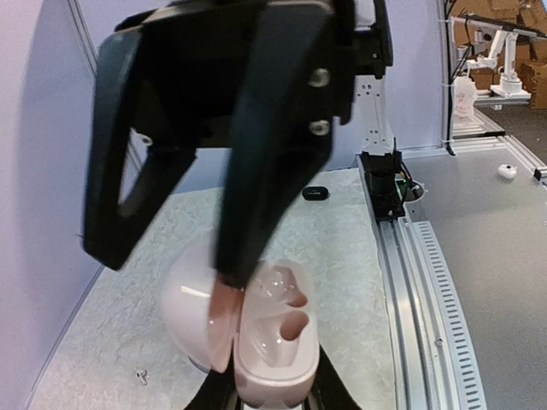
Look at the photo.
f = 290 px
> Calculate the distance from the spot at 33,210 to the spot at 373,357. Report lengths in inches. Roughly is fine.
31
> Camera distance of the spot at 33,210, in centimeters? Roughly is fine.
54
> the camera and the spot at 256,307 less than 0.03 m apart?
no
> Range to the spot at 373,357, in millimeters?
375
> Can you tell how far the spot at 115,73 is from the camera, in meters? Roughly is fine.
0.08
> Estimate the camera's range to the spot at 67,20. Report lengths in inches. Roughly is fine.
25
